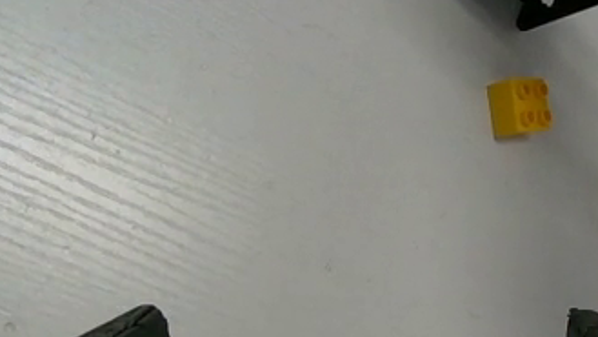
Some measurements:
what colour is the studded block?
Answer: It's yellow.
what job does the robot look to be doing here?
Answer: Probably getting ready to pick up the toy brick, though it isn't holding it yet.
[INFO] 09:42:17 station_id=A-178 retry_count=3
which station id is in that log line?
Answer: The station id is A-178.
depth from camera for the yellow lego @ (520,106)
A rough figure will do.
Answer: 42cm
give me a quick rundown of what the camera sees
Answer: A toy building brick with four studs sits on a pale, lightly grained surface, over toward the right side. Dark gripper parts poke in at the bottom corners, and there's a black object cut off at the top right. The rest of the surface is mostly empty, with some glare on the left.
Find the true width of the yellow lego @ (520,106). A rough figure will do.
Answer: 4cm
